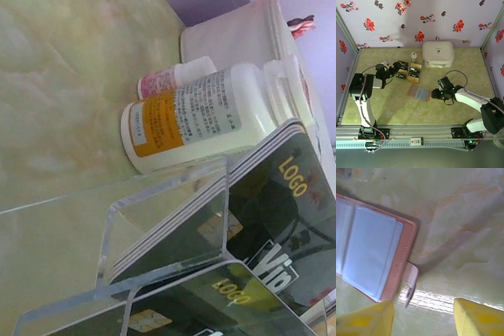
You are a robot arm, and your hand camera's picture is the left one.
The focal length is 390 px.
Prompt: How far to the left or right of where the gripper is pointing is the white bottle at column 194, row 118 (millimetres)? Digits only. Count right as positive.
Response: 13

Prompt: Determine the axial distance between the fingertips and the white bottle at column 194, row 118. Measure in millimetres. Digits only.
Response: 127

